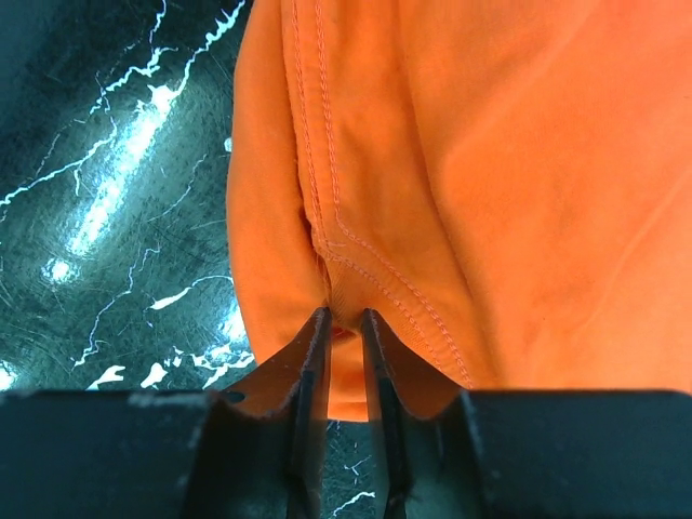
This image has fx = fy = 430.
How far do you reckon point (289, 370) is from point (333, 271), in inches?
~2.4 in.
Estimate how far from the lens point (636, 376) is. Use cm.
~16.2 cm.
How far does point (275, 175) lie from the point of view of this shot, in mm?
~146 mm.
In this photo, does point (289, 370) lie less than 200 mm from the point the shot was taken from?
Yes.
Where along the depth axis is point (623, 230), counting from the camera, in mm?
~147 mm.
